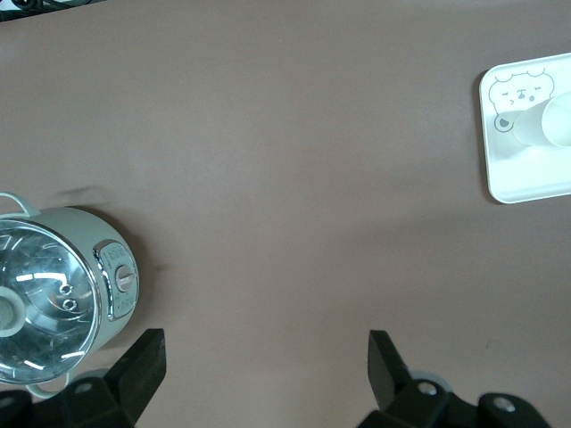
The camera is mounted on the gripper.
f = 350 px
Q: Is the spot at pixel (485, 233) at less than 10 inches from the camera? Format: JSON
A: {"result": false}
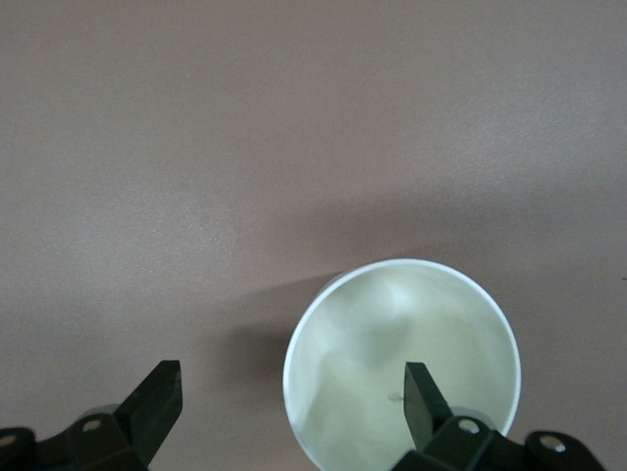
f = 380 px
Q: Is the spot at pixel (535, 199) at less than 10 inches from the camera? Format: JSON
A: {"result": true}
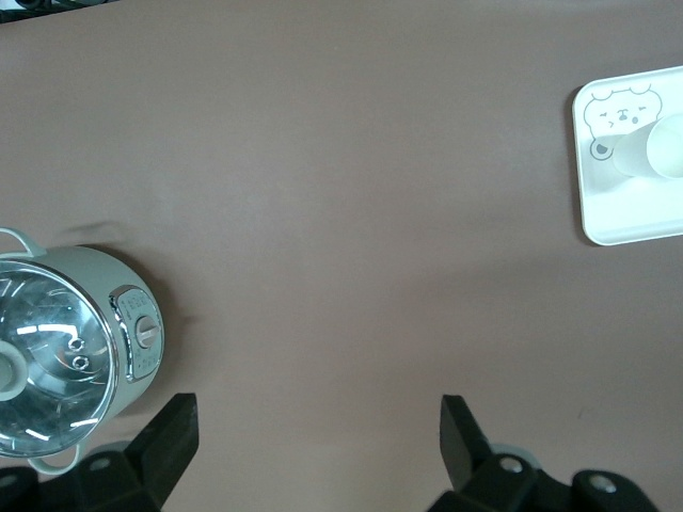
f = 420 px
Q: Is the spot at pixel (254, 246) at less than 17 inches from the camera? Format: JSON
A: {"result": false}
